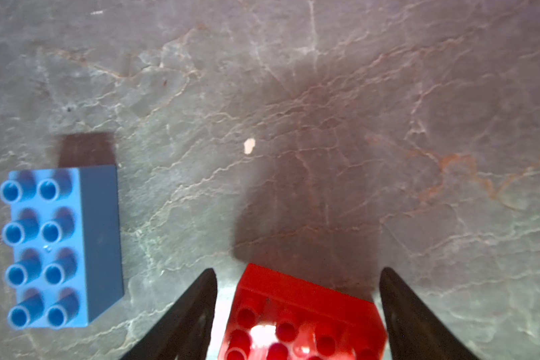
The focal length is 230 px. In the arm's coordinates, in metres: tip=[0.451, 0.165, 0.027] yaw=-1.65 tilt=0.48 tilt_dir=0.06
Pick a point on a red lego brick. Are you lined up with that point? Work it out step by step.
Red lego brick: pixel (292, 320)
Where the gripper would land: (301, 267)
Error right in the image ~ -0.002 m
Error up in the image ~ -0.009 m
Image right, in the arm's axes = (cos(yaw), sin(yaw)) = (cos(-1.65), sin(-1.65)) = (-0.079, -0.997)
Image up, in the arm's axes = (-sin(yaw), cos(yaw)) = (0.997, -0.079)
Move = error right * image right + error up * image up = -0.002 * (-0.079, -0.997) + (-0.009) * (0.997, -0.079) = (-0.009, 0.003) m
Goal = tip + move = (0.451, 0.165) + (-0.009, 0.003) = (0.442, 0.168) m
Length of the move = sqrt((-0.009)**2 + 0.003**2) = 0.009 m
Lined up (within 0.02 m)? 0.009 < 0.02, so yes
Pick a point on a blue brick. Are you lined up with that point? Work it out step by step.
Blue brick: pixel (60, 233)
Where the gripper would land: (301, 267)
Error right in the image ~ -0.096 m
Error up in the image ~ 0.019 m
Image right, in the arm's axes = (cos(yaw), sin(yaw)) = (cos(-1.65), sin(-1.65)) = (-0.079, -0.997)
Image up, in the arm's axes = (-sin(yaw), cos(yaw)) = (0.997, -0.079)
Move = error right * image right + error up * image up = -0.096 * (-0.079, -0.997) + 0.019 * (0.997, -0.079) = (0.027, 0.094) m
Goal = tip + move = (0.451, 0.165) + (0.027, 0.094) = (0.478, 0.259) m
Length of the move = sqrt(0.027**2 + 0.094**2) = 0.098 m
Lined up (within 0.02 m)? 0.098 >= 0.02, so no
